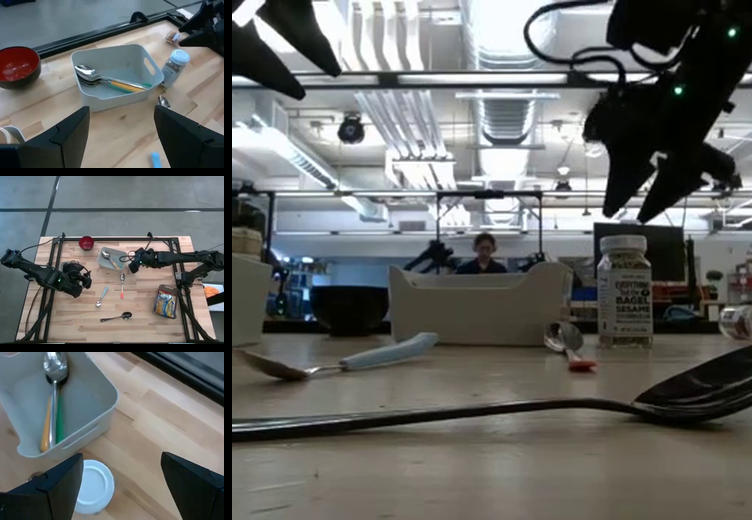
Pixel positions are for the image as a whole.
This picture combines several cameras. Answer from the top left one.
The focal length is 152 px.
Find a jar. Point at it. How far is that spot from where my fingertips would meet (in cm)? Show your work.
Where the fingertips would meet: pixel (122, 111), depth ≈ 11.0 cm
Jar: pixel (174, 67), depth ≈ 37.0 cm
Ahead = object depth − fingertip depth = 37.0 − 11.0 = 26.0 cm
Right of the fingertips ≈ 15.2 cm
Down from the fingertips ≈ -6.2 cm
Straight-line distance = √(ahead² + right² + down²) = √(26.0² + 15.2² + (-6.2)²) = 30.7 cm
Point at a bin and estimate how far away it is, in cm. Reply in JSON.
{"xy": [114, 98], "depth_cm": 32.7}
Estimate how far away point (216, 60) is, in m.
0.544
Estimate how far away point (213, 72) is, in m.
0.504
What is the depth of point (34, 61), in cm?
36.9
